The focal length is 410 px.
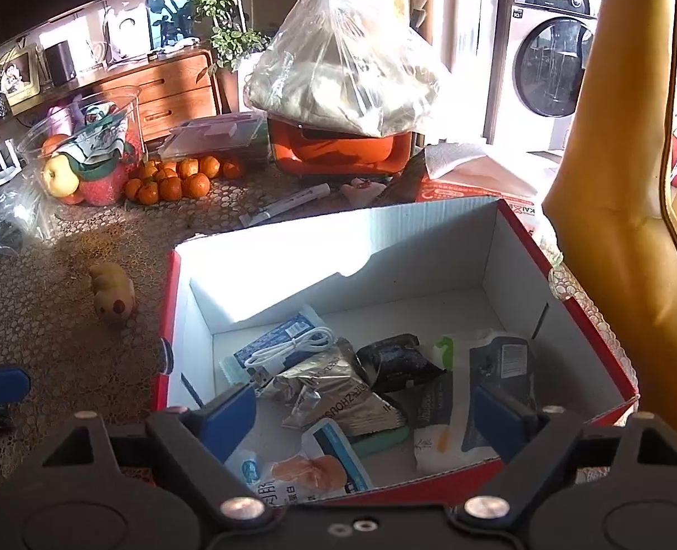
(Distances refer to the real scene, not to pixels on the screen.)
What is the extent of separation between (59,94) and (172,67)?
0.566 meters

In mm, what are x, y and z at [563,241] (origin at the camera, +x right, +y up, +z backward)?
(324, 51, -539)

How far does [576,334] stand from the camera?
0.244 m

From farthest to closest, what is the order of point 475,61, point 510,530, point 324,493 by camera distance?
point 475,61 > point 324,493 > point 510,530

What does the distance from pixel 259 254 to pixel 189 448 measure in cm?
27.0

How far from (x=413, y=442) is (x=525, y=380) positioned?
0.095m

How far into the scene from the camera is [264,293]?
14.21 inches

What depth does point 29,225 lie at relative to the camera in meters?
0.521

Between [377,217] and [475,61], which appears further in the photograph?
[475,61]

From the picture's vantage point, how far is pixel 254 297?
36.2 cm

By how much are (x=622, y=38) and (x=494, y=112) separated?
1268mm

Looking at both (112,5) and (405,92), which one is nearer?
(405,92)

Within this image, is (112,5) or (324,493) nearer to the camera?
(324,493)

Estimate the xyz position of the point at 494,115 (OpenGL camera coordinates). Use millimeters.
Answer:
(636, 669, -1550)

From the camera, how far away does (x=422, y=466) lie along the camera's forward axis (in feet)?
0.866

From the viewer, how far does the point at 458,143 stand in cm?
39.6

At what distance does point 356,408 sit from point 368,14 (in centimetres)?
39.7

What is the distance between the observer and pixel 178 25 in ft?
5.170

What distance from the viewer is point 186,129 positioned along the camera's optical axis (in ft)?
2.065

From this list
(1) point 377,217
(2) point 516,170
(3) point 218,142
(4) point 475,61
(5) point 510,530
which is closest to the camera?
(5) point 510,530

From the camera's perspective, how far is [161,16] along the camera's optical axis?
5.034 ft

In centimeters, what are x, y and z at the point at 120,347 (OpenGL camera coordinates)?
(-22.5, -7.2, -38.1)

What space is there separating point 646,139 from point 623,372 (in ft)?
1.266
